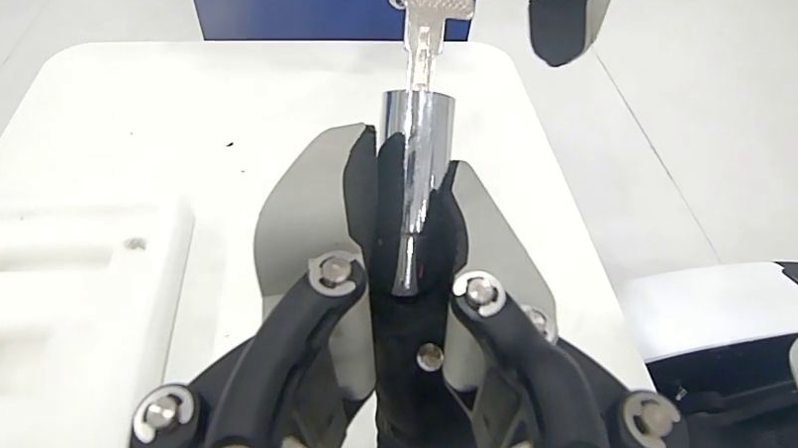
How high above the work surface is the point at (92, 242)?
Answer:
Measured up from the work surface, the point at (92, 242) is at 2.8 cm.
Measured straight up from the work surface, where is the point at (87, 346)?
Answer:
Measured up from the work surface, the point at (87, 346) is at 2.9 cm.
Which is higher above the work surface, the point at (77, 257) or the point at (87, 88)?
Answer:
The one that's higher is the point at (77, 257).
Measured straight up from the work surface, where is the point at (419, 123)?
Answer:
Relative to the work surface, the height of the point at (419, 123) is 29.2 cm.
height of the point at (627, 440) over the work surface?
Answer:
Measured up from the work surface, the point at (627, 440) is at 30.0 cm.
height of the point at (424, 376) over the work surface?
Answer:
Measured up from the work surface, the point at (424, 376) is at 26.0 cm.
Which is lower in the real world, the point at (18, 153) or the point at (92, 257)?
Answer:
The one that's lower is the point at (18, 153).
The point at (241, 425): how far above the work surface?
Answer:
The point at (241, 425) is 30.0 cm above the work surface.
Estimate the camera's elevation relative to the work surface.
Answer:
The lens's height over the work surface is 37.2 cm.
